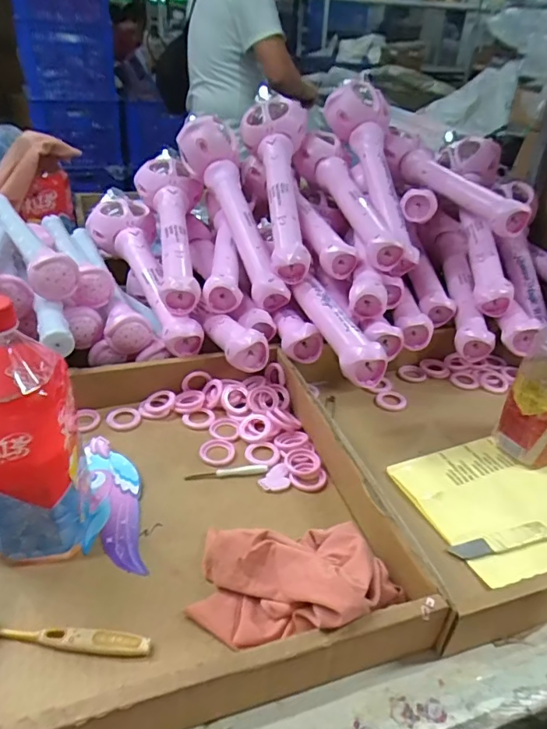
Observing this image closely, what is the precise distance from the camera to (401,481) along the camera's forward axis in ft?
1.712

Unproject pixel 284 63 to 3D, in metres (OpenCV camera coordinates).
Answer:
(0.031, -0.831, 1.422)

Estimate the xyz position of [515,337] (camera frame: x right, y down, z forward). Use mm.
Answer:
(301, -33, 640)

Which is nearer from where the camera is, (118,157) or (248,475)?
(248,475)

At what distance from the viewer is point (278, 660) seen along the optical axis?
1.071 feet

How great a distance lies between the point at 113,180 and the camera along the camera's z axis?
81.81 inches

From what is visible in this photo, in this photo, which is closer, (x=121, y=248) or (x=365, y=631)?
(x=365, y=631)

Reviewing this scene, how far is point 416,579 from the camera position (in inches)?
15.63

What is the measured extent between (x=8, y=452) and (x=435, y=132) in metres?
1.354

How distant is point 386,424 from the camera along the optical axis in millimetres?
605

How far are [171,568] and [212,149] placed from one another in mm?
566

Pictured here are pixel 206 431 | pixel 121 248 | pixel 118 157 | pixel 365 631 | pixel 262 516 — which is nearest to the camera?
pixel 365 631

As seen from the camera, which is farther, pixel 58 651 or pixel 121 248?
pixel 121 248

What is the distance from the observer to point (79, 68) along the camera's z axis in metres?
1.841

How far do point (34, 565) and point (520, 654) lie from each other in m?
0.393

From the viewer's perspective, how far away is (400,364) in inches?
28.08

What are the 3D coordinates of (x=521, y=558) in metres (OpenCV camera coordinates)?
(0.218, 0.170, 0.452)

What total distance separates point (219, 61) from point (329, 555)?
1.418 meters

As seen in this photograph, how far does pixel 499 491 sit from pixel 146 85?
6.419 feet

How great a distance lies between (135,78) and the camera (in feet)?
6.662

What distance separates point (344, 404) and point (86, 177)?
189.2 centimetres

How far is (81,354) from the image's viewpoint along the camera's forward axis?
2.062 ft

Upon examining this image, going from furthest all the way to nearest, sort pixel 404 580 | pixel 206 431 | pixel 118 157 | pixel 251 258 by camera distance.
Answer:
pixel 118 157, pixel 251 258, pixel 206 431, pixel 404 580
